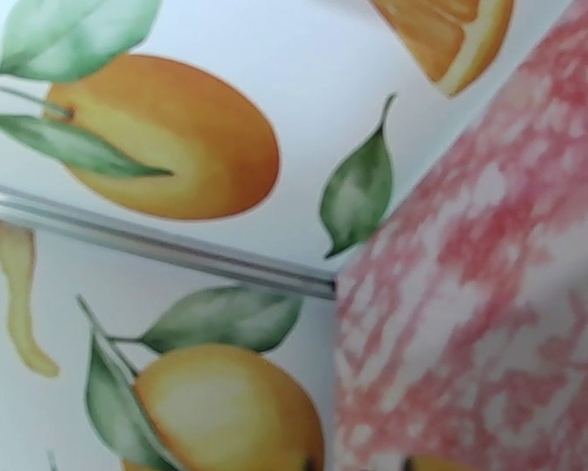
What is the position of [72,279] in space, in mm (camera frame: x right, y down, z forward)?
(-298, 61, 731)

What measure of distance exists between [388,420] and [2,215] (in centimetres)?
56.5

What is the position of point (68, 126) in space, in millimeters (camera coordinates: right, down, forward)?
(-257, -117, 605)

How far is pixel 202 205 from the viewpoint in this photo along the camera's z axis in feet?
2.334

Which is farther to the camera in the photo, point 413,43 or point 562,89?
point 413,43

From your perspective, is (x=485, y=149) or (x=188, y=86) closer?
(x=485, y=149)

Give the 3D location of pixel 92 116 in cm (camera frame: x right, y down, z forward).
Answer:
(-22.0, -12.4, 58.8)

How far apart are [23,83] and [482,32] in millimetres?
462

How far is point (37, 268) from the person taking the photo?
0.720m

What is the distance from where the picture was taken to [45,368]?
0.664 meters

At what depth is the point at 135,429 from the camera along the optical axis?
669mm

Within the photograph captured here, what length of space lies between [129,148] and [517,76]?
41.7 centimetres

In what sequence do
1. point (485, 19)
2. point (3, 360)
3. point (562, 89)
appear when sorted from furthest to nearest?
point (3, 360) → point (485, 19) → point (562, 89)

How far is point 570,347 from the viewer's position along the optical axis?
0.322 metres

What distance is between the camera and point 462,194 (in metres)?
0.497

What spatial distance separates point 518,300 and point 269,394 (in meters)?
0.441

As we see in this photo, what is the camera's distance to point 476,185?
18.74 inches

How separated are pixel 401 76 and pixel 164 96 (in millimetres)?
233

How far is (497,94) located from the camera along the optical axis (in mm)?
474

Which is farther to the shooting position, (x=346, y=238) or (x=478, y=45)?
(x=346, y=238)

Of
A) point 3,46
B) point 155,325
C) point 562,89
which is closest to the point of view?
point 562,89

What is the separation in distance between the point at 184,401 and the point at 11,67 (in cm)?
44.8

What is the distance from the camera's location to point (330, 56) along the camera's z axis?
0.495m
